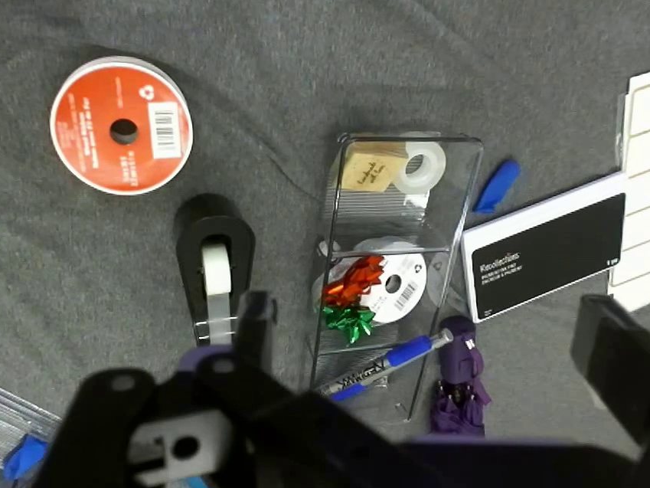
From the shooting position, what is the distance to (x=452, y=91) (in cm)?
50.8

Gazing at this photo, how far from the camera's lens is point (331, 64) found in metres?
0.47

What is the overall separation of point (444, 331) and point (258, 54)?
1.140ft

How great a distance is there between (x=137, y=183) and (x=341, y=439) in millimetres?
390

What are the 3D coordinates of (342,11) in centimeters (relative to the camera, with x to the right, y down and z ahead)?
(1.4, -18.3, 44.6)

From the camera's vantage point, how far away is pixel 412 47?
0.48 m

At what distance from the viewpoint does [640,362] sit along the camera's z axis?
0.424 ft

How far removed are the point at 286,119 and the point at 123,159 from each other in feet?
0.45

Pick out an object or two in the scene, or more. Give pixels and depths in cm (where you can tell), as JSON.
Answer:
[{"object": "white spool", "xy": [406, 300], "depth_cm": 57.0}, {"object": "orange spool", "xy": [103, 151], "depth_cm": 42.0}, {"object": "clear case", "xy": [440, 227]}]

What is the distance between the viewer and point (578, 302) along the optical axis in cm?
70.4

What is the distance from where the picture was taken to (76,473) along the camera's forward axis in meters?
0.08

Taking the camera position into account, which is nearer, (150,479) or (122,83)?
(150,479)

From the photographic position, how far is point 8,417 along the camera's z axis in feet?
1.79

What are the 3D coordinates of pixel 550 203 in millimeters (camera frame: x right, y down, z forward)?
(241, -43, 599)

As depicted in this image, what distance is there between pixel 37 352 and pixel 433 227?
399 mm

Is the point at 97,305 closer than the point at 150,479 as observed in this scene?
No

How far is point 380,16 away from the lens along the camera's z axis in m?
0.46
